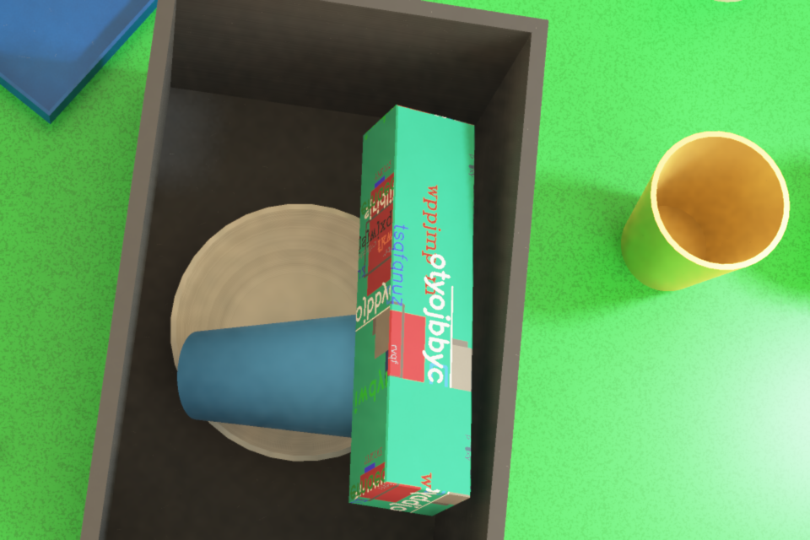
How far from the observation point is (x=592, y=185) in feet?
3.61

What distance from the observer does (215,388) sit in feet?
3.13

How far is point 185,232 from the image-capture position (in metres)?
1.05

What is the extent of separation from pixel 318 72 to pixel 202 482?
0.790 feet

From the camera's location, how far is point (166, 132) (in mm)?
1065

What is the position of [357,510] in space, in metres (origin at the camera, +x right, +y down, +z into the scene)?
(-0.027, 0.138, 1.030)

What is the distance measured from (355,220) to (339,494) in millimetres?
157

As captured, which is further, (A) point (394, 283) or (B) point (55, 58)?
(B) point (55, 58)

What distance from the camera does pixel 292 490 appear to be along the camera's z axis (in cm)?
102.7

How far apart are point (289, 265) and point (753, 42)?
331 mm

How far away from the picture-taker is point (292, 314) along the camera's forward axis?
3.434ft

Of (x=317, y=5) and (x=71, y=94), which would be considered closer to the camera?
(x=317, y=5)

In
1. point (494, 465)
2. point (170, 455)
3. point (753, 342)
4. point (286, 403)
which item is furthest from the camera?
point (753, 342)

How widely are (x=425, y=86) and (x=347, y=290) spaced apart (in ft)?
0.42

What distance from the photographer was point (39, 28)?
3.504ft

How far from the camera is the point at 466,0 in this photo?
111.6 centimetres

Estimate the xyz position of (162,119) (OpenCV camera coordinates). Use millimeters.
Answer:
(-132, -82, 984)

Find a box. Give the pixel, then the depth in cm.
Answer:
(414, 315), 89.0 cm
